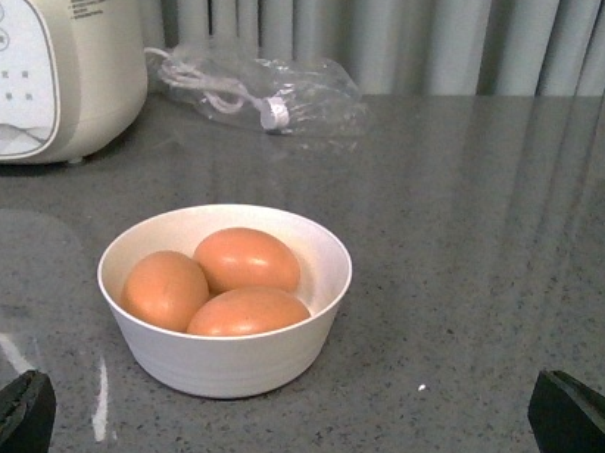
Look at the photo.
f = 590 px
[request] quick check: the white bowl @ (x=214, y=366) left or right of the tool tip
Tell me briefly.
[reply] My answer: left.
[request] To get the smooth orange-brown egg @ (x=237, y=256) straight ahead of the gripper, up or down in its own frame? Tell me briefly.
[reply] Move down.
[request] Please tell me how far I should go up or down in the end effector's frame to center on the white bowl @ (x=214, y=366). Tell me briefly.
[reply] The gripper should go 3.6 inches down.
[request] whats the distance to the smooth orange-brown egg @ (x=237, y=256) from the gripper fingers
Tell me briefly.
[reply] roughly 7.9 inches
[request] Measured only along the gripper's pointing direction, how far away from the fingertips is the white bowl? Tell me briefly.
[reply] I'd say 4.4 inches.
